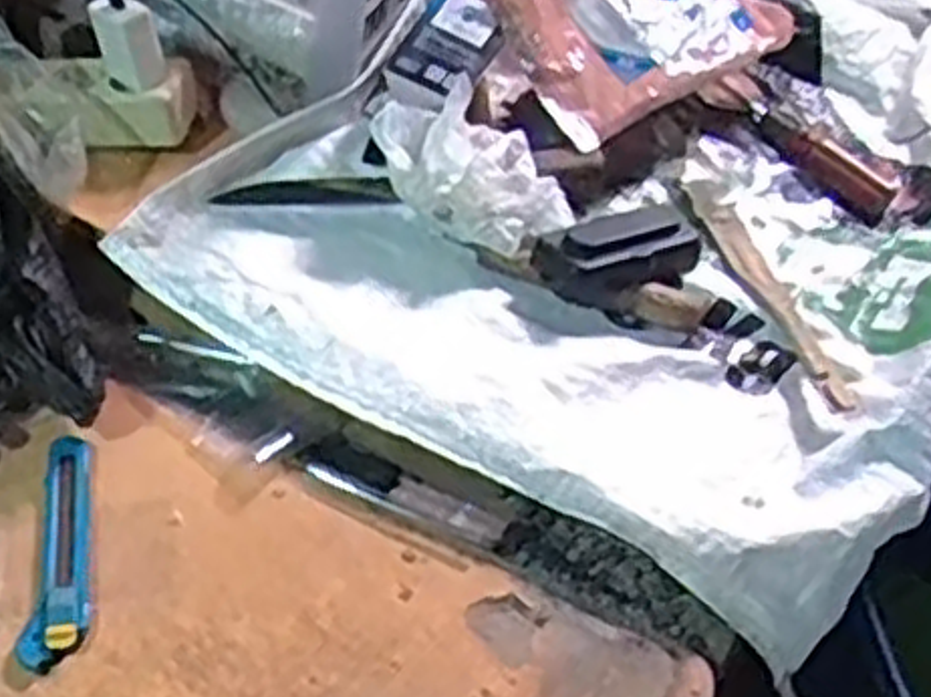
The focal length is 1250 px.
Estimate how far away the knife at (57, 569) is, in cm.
68.0
